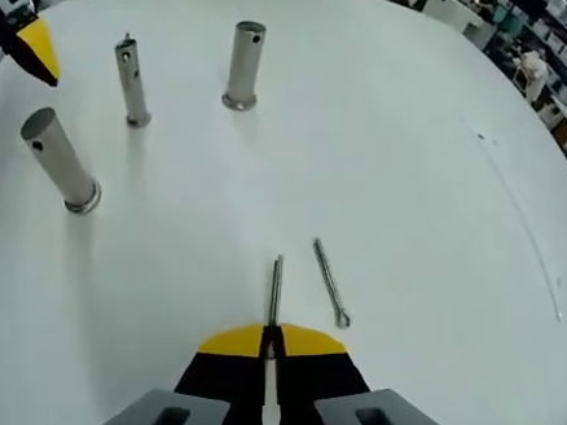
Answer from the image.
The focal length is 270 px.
Compared with the point at [113, 40], is the point at [398, 34] farther from the camera? Yes or no?
Yes.
How far off is the point at [299, 204] from whoever took this picture?
About 16.6 cm.
Pick the farther one: the point at [447, 252] or the point at [414, 156].
The point at [414, 156].
i need the depth for the point at [100, 53]
About 19.9 cm.
What's the spatial distance between the point at [126, 121] and the point at [447, 252]?
About 25.3 cm.
What distance is the point at [126, 121] from the camera at?
About 16.6 cm.
